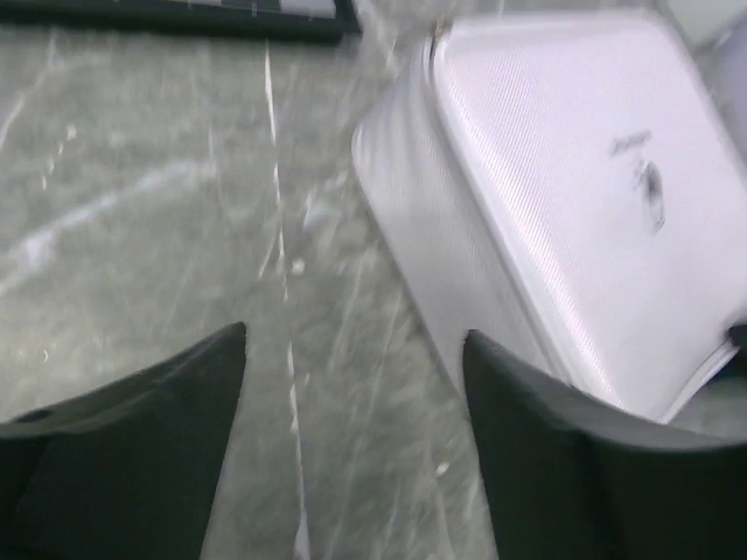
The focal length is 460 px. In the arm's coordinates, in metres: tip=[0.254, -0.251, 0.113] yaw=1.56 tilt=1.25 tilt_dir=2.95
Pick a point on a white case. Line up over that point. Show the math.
White case: at (549, 166)
Going straight down, the gripper lands at: (267, 371)
Gap right in the picture ≈ 0.106 m
Gap up in the picture ≈ 0.098 m
Picture right, in the arm's axes = (cos(yaw), sin(yaw)) = (cos(1.56), sin(1.56)) = (0.011, 1.000)
Picture up, in the arm's axes = (-sin(yaw), cos(yaw)) = (-1.000, 0.011)
Move = gap right × picture right + gap up × picture up = 0.106 × (0.011, 1.000) + 0.098 × (-1.000, 0.011) = (-0.097, 0.107) m
Target = tip + move = (0.254, -0.251) + (-0.097, 0.107) = (0.157, -0.144) m
Length of the move = √((-0.097)² + 0.107²) = 0.144 m
Lined up to begin with (within 0.02 m)? 0.144 ≥ 0.02, so no
